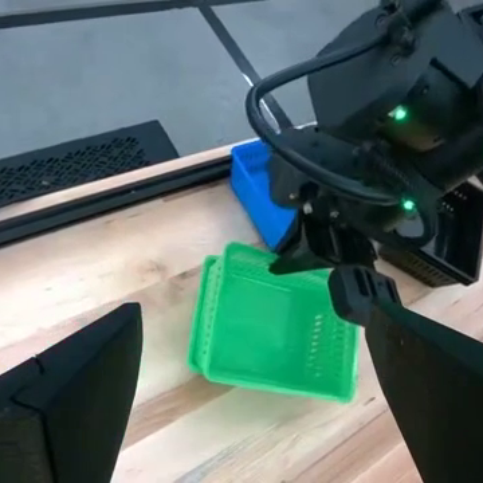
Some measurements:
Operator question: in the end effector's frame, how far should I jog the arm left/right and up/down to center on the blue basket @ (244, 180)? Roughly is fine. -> 2 cm right, then 5 cm down.
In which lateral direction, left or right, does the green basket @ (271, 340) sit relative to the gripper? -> Right.
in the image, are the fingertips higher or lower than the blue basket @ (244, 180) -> Lower.
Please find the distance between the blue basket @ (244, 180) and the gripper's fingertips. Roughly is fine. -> 41 cm.
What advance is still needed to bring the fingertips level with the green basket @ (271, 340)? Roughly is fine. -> 28 cm.
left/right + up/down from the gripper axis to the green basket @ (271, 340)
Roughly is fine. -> 5 cm right, then 18 cm down.
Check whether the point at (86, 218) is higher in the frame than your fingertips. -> Yes.
